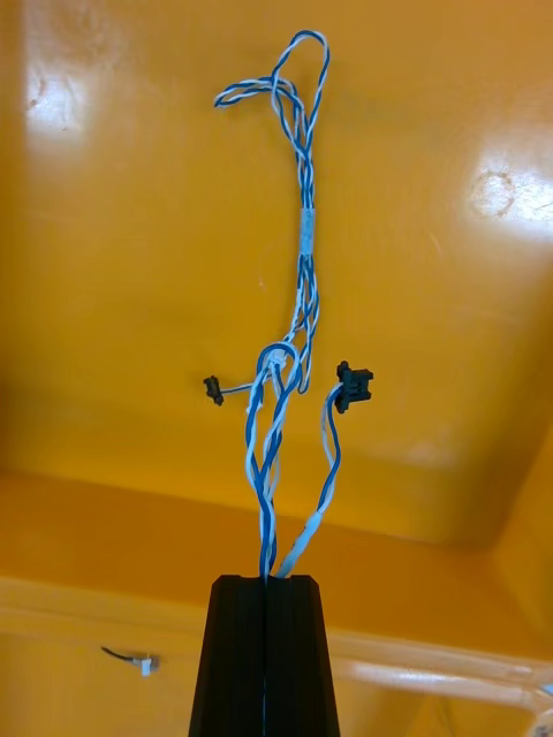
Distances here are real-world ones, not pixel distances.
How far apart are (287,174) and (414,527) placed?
0.652ft

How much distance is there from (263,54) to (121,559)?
0.730ft

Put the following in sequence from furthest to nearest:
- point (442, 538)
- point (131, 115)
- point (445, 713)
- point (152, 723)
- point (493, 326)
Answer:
point (152, 723), point (445, 713), point (442, 538), point (493, 326), point (131, 115)

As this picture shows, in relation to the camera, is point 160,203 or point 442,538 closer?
point 160,203

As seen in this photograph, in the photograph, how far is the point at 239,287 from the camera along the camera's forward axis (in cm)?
20.9

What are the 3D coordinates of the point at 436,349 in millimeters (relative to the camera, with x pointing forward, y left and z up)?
(221, -82, 9)

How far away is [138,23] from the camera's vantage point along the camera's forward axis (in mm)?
174

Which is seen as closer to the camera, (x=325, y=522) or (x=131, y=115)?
(x=131, y=115)

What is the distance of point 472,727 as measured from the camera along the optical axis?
258mm

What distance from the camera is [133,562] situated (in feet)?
0.675

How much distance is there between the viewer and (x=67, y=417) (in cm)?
23.1

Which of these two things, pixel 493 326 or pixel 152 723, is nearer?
pixel 493 326

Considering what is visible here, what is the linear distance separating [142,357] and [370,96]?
5.97 inches

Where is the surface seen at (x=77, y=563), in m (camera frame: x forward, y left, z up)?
(0.198, 0.083, -0.086)

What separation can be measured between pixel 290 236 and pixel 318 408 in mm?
85

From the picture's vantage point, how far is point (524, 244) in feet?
0.671

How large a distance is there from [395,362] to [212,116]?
137 mm

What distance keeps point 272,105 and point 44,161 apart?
9.8cm

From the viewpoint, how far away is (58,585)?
188 millimetres

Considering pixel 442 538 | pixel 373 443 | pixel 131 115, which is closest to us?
pixel 131 115

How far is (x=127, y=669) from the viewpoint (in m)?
0.291

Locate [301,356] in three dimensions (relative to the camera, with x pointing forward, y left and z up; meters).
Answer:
(0.217, -0.017, 0.006)

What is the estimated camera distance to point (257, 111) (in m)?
0.185
